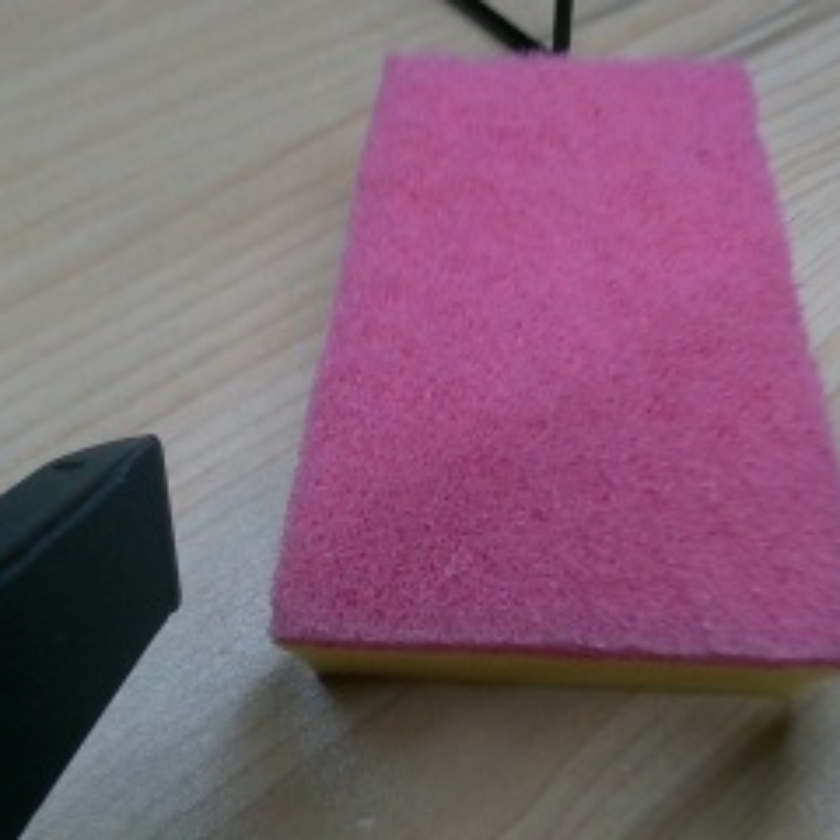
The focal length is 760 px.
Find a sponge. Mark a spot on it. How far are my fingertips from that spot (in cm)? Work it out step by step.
Where the fingertips would meet: pixel (534, 470), depth ≈ 11.4 cm
Sponge: pixel (568, 512), depth ≈ 9.4 cm
Ahead = object depth - fingertip depth = 9.4 - 11.4 = -2.0 cm
Right of the fingertips ≈ 0.3 cm
Down from the fingertips ≈ 0.4 cm
Straight-line distance = √(ahead² + right² + down²) = √((-2.0)² + 0.3² + 0.4²) = 2.1 cm
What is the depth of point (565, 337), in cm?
10.8
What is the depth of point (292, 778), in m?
0.104
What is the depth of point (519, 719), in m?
0.108
